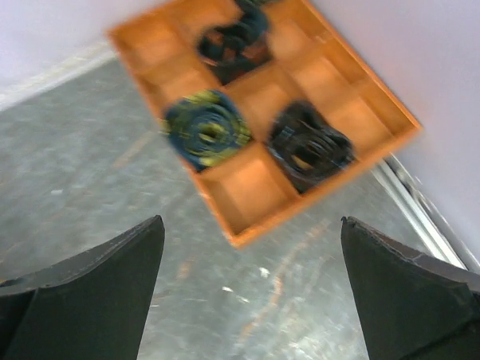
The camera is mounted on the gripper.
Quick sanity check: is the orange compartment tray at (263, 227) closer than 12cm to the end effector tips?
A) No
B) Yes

A) No

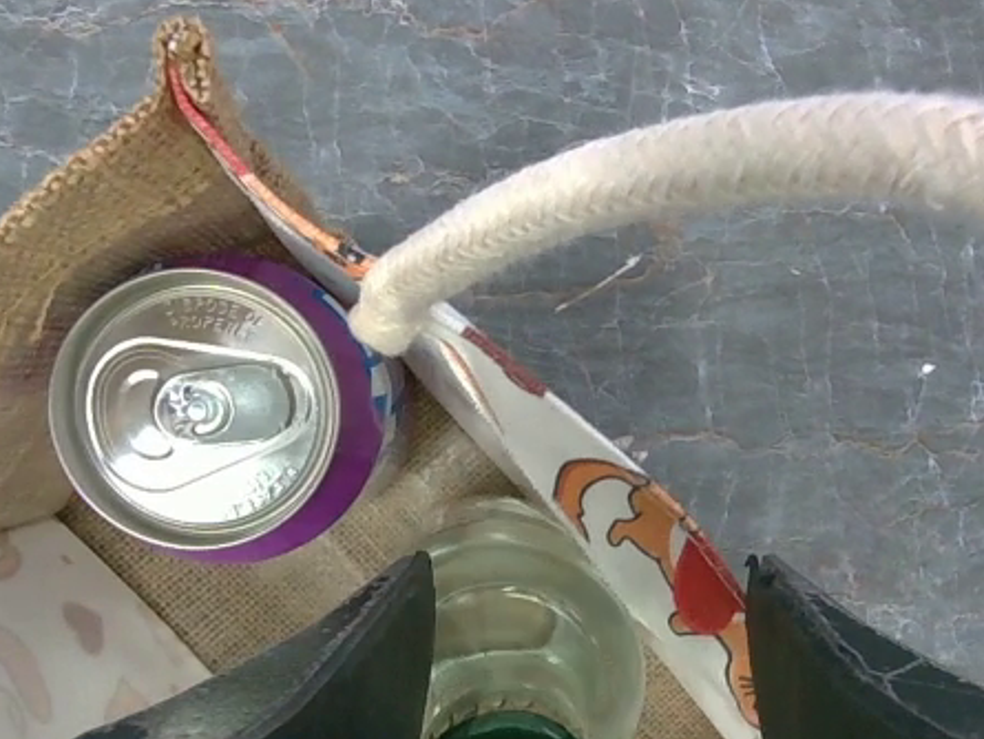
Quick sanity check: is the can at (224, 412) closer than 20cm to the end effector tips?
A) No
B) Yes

B) Yes

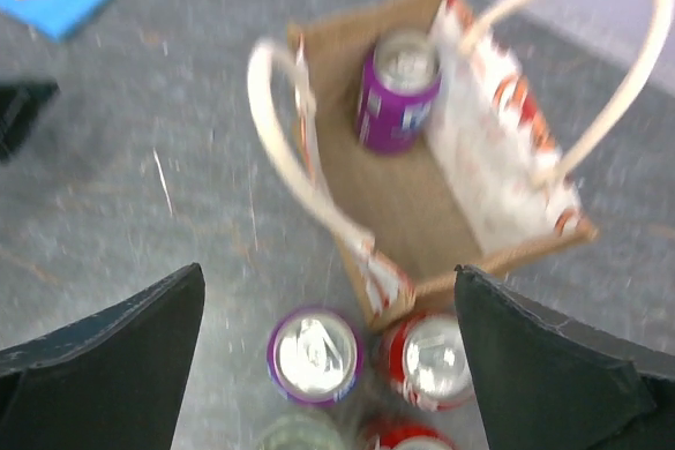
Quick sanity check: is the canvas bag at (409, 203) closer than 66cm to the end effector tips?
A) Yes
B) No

A) Yes

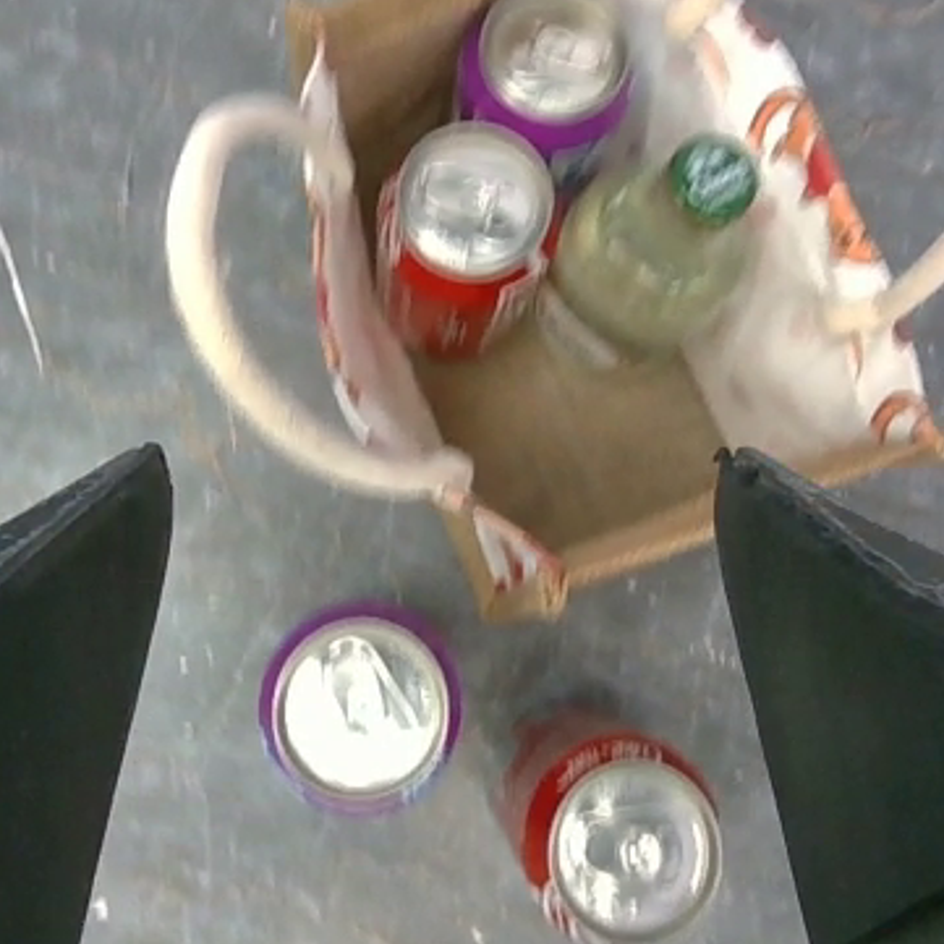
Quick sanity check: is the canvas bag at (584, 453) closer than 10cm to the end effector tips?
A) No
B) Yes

A) No

